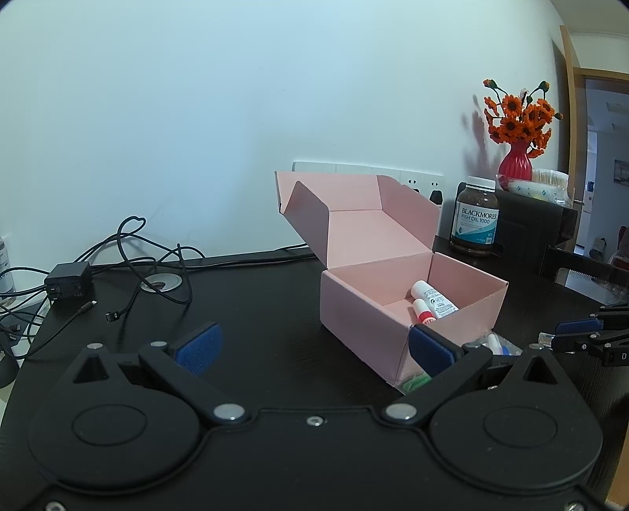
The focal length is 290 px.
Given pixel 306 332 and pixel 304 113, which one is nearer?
pixel 306 332

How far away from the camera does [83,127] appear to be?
12.63 inches

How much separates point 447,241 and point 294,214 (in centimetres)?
47.3

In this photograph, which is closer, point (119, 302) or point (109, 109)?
point (119, 302)

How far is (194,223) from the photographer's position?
1.505 ft

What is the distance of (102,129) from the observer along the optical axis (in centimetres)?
33.9

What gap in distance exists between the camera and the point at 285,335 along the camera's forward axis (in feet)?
0.912

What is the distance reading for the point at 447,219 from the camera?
0.737m

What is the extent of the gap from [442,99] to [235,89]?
53.0 centimetres

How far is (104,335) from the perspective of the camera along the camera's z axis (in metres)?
0.231

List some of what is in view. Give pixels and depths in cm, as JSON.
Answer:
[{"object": "fish oil bottle", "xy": [476, 216], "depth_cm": 53.4}, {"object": "power adapter", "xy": [68, 283], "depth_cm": 27.0}, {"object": "black case", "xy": [530, 228], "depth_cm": 51.5}, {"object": "open pink cardboard box", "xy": [393, 326], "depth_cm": 20.3}]

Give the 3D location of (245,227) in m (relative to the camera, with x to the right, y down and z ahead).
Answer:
(-0.120, -0.051, 0.505)

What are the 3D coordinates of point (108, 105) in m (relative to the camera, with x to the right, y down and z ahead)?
(-0.323, -0.237, 0.331)

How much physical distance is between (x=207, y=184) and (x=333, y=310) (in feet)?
1.032

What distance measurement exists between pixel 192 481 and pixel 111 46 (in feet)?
1.803

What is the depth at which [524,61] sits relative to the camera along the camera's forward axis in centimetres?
79.4

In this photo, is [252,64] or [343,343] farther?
[252,64]

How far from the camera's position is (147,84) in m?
0.352
